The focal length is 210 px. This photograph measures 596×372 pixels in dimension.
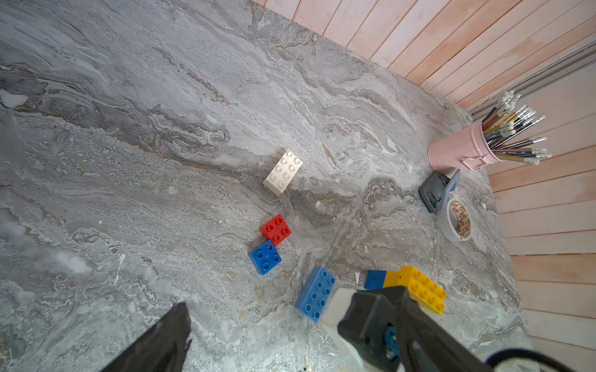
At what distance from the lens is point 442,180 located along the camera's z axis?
49.3 centimetres

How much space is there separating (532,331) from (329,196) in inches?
26.95

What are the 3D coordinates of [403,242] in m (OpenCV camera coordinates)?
(0.219, 0.096, 0.411)

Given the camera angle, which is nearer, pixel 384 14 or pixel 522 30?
pixel 384 14

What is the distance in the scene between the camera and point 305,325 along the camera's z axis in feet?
0.959

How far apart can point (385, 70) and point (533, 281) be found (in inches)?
26.12

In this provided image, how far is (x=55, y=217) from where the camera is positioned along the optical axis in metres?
0.214

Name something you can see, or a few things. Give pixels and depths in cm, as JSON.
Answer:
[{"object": "joined blue-and-yellow stem", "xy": [391, 279], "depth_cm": 30.1}, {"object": "white oblong brick", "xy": [282, 172], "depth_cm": 31.5}]

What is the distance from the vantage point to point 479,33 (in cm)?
47.5

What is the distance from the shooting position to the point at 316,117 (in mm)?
396

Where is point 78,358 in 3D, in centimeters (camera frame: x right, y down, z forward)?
(-20.2, 14.9, 19.6)

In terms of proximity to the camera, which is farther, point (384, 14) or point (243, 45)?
point (384, 14)

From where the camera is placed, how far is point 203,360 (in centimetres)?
23.5

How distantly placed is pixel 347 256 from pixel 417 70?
0.513 m

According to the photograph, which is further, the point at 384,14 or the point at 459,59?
the point at 459,59

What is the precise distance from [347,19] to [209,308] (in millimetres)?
554

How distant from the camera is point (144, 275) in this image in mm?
232

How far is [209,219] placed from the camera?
0.901 ft
